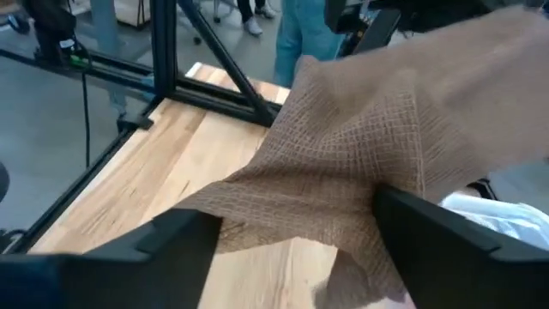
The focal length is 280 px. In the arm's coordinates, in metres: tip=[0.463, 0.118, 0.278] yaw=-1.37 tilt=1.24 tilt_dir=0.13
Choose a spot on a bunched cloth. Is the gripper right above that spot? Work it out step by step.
Bunched cloth: pixel (343, 146)
Where the gripper would land: (300, 199)
Error right in the picture ≈ 0.009 m
Error up in the picture ≈ 0.004 m
Picture right, in the arm's axes = (cos(yaw), sin(yaw)) = (cos(-1.37), sin(-1.37)) = (0.199, -0.980)
Picture up, in the arm's axes = (-sin(yaw), cos(yaw)) = (0.980, 0.199)
Move = error right × picture right + error up × picture up = 0.009 × (0.199, -0.980) + 0.004 × (0.980, 0.199) = (0.006, -0.008) m
New position = tip + move = (0.463, 0.118) + (0.006, -0.008) = (0.469, 0.110) m
Distance to move = √(0.006² + (-0.008)²) = 0.010 m
Lined up (within 0.02 m)? 0.010 < 0.02, so yes
